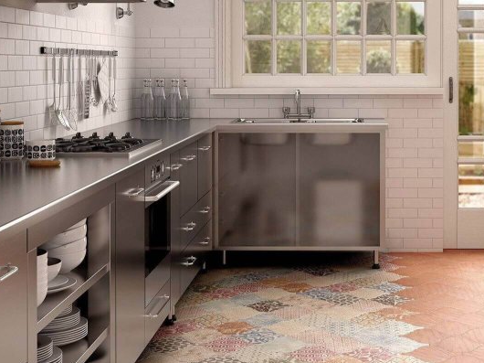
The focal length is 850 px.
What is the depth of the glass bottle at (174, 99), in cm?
628.5
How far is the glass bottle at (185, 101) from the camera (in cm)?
635.2
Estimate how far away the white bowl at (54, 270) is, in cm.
253.7
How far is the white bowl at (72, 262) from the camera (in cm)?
270.1
